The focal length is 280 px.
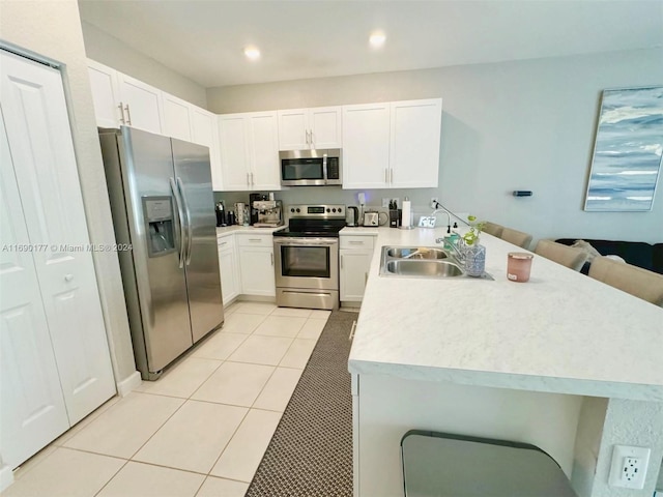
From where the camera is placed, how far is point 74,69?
159cm

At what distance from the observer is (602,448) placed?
0.72 meters

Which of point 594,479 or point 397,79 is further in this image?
point 397,79

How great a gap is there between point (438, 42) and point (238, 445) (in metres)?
3.56

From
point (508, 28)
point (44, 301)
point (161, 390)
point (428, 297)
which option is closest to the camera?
point (428, 297)

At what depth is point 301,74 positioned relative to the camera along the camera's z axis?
335cm

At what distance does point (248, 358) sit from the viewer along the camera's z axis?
7.71 ft

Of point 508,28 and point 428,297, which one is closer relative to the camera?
point 428,297

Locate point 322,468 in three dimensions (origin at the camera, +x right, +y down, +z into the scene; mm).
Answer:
(-44, 1094, 1399)

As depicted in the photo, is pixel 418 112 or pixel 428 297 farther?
pixel 418 112

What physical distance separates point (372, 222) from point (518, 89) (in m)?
2.15

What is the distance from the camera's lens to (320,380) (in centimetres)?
207

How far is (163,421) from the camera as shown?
1.70m

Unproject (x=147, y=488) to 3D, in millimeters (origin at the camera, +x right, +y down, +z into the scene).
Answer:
(-860, 1122, 1317)

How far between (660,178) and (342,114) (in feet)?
11.3

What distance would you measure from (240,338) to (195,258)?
877 mm

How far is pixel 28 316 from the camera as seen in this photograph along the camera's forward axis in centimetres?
142

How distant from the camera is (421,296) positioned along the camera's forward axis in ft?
3.90

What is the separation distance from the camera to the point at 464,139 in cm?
330

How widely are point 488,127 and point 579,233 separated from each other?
5.25 ft

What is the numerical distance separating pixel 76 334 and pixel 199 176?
4.67 feet

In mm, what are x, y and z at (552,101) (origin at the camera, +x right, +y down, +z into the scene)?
(2413, -1599, 3072)

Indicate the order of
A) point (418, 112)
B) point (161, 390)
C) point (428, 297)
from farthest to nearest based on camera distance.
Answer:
point (418, 112), point (161, 390), point (428, 297)
